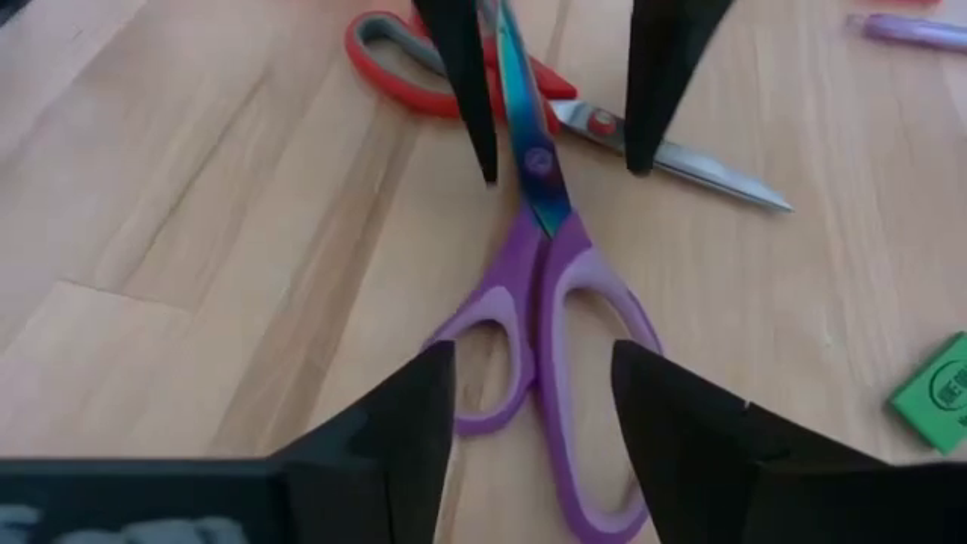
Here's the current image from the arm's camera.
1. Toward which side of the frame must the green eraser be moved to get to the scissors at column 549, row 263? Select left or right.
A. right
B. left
B
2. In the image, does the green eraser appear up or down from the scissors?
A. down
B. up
A
